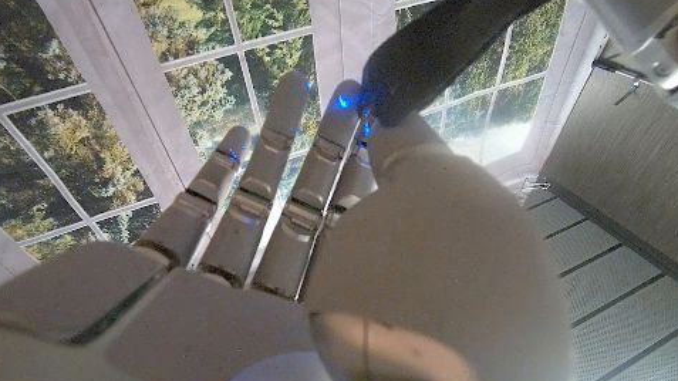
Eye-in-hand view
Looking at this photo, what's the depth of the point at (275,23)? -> 0.48 metres
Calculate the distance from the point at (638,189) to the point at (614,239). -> 0.27 metres
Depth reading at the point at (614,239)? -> 1.78 metres
